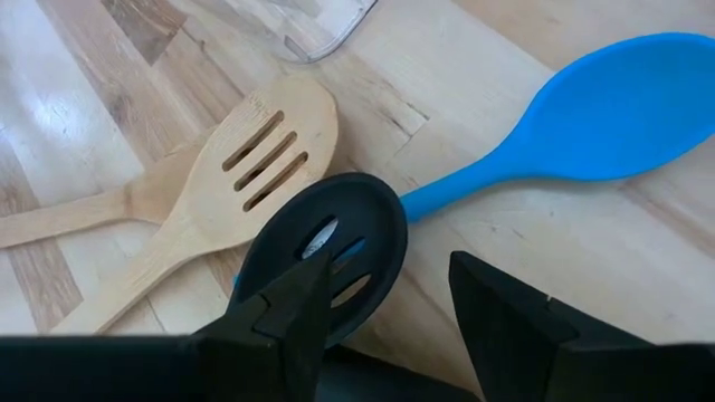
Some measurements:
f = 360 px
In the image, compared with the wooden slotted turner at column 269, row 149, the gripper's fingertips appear lower.
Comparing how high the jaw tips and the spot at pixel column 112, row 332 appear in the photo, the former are higher.
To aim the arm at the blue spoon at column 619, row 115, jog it 7.3 cm to the right and 4.1 cm up.
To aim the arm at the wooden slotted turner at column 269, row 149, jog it 5.1 cm to the left and 2.0 cm up.
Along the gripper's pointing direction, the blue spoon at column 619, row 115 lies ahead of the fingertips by 2.2 cm.
